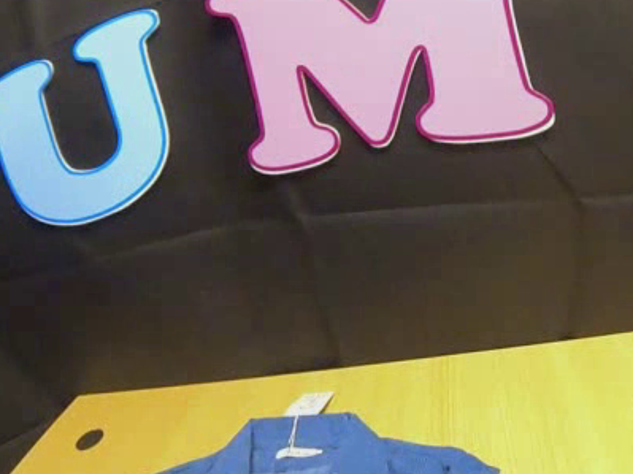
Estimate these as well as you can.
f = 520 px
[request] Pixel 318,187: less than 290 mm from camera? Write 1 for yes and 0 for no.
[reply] 0
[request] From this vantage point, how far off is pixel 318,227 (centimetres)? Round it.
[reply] 64 cm
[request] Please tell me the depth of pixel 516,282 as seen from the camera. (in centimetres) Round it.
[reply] 61 cm
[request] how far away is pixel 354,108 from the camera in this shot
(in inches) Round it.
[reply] 22 in
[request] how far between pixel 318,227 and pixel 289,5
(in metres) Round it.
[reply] 0.32 m
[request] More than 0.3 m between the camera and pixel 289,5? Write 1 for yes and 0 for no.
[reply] 1
